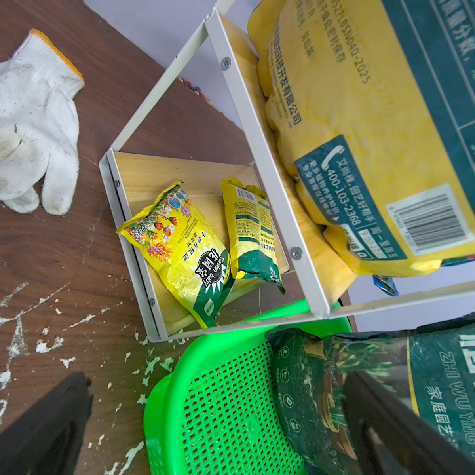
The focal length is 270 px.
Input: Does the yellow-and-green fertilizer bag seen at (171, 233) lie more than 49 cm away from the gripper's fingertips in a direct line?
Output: No.
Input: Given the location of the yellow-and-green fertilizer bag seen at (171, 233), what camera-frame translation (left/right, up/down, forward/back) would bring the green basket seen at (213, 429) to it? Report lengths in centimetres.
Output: 4.5 cm left, 20.8 cm up and 2.0 cm back.
